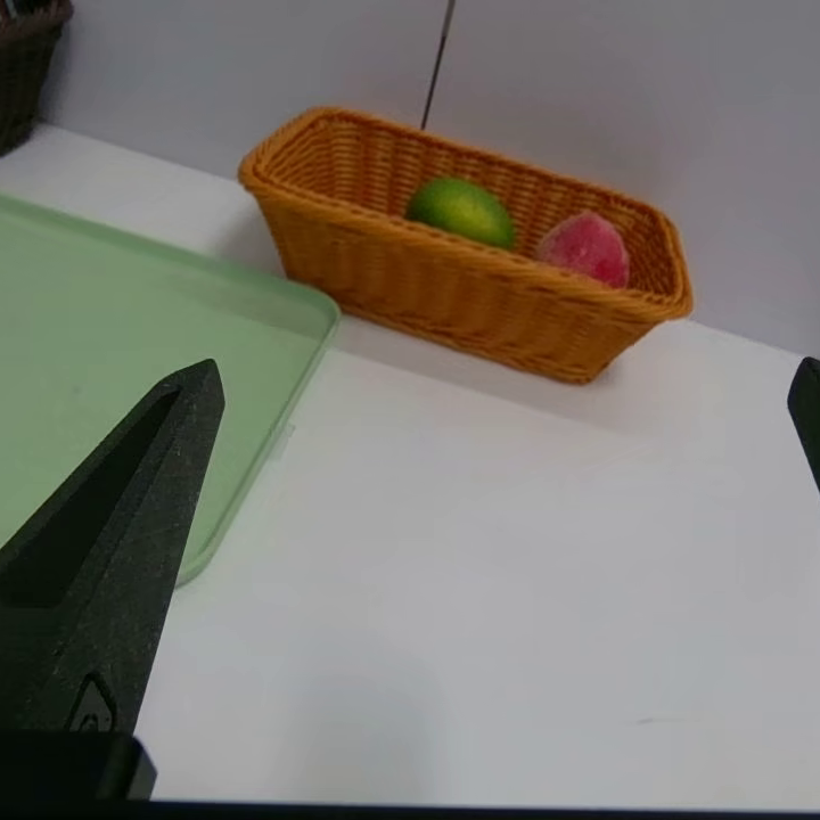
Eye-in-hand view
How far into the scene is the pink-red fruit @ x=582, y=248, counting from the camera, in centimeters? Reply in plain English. The z-distance from the camera to the pink-red fruit @ x=582, y=248 is 50.5 cm.
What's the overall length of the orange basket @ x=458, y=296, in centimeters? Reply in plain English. The object referred to as the orange basket @ x=458, y=296 is roughly 27.4 cm long.
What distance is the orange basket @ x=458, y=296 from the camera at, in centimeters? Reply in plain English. The distance from the camera to the orange basket @ x=458, y=296 is 46.8 cm.
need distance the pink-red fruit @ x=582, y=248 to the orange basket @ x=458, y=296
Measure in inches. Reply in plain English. Going straight from the pink-red fruit @ x=582, y=248 to the orange basket @ x=458, y=296 covers 4.0 in.
